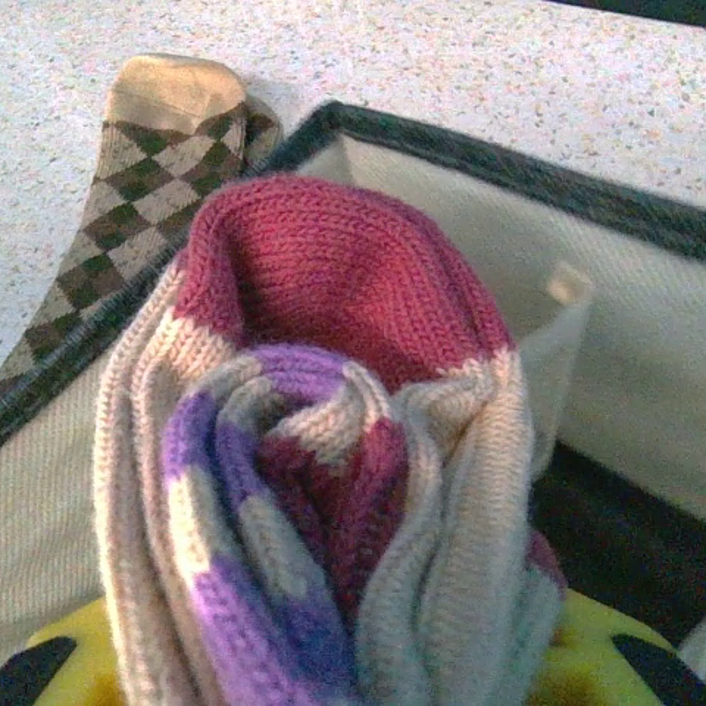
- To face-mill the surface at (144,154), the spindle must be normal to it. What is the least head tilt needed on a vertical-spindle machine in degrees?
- Around 13 deg
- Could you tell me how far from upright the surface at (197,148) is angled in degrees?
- Around 73 deg
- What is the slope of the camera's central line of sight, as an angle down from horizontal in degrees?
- Around 59 deg
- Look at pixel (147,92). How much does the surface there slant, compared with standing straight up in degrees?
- Around 38 deg
